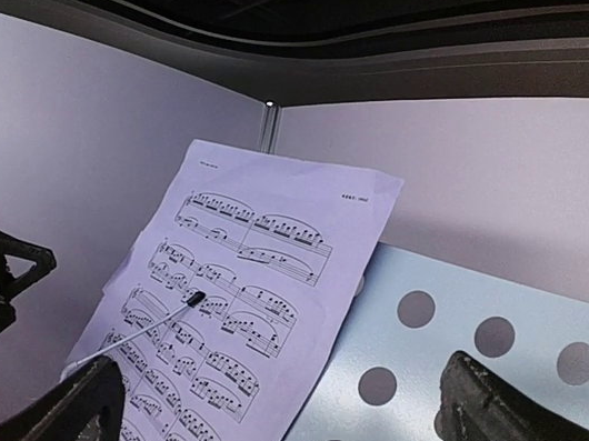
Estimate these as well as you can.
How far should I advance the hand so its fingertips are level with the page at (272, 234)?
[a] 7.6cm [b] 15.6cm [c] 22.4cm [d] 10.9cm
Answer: [b]
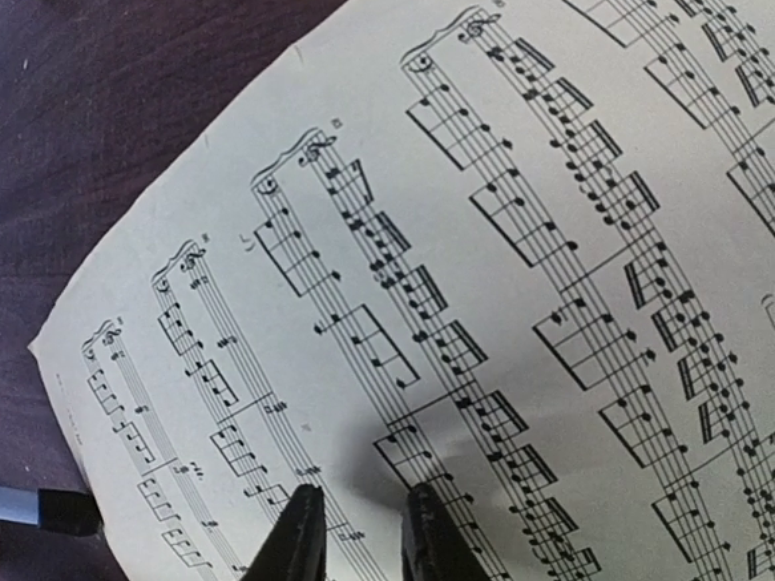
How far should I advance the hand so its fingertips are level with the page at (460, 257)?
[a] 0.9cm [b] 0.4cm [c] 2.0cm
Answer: [c]
